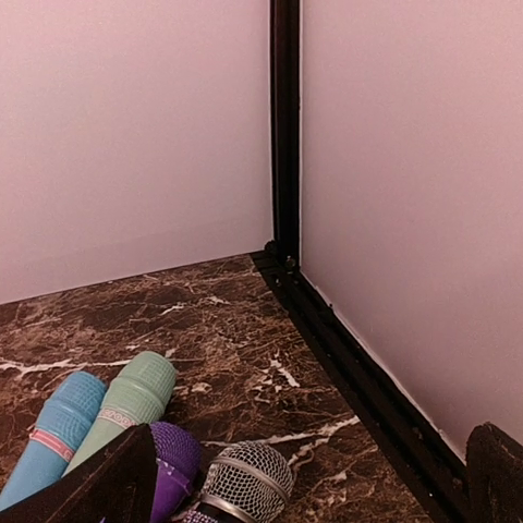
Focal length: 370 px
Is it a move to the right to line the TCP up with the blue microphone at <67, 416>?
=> no
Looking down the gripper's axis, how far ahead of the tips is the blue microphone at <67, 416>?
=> 7.6 cm
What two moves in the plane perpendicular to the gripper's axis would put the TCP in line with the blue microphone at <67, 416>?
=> 16.7 cm left, 9.6 cm down
